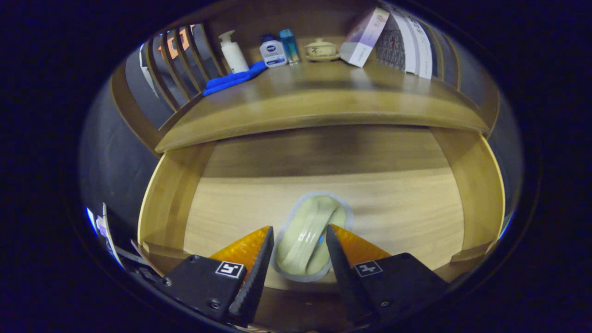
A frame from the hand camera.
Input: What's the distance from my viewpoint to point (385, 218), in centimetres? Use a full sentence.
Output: The range from the camera to point (385, 218) is 15.9 cm.
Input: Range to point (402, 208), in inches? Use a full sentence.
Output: Relative to the camera, point (402, 208) sits at a depth of 6.3 in.
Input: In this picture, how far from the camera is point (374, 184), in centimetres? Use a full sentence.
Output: In this image, the depth of point (374, 184) is roughly 19.1 cm.
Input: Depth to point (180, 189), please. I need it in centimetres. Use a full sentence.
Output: The camera is separated from point (180, 189) by 19.6 cm.
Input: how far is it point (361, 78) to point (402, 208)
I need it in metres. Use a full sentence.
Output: The straight-line distance between point (361, 78) and point (402, 208) is 0.210 m.
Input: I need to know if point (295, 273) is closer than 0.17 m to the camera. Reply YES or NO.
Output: YES
